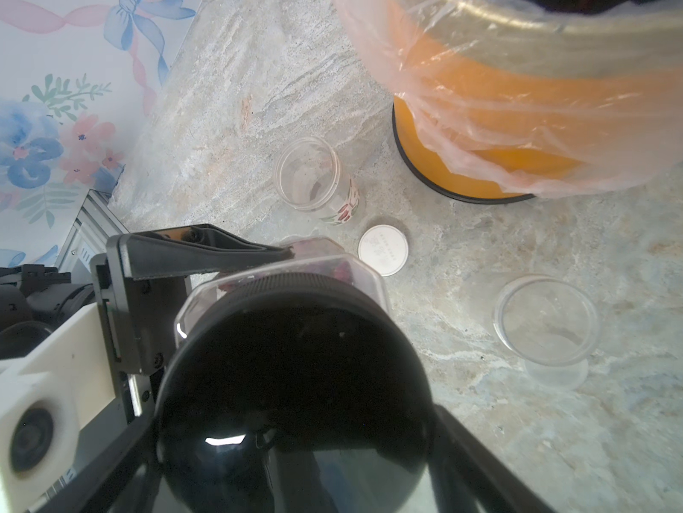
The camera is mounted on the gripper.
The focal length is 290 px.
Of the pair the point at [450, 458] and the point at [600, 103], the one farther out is the point at [600, 103].
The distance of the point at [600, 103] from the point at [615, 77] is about 1.4 centimeters.
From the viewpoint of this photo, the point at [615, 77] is 13.1 centimeters away.
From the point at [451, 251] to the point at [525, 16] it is 27.5 centimeters.
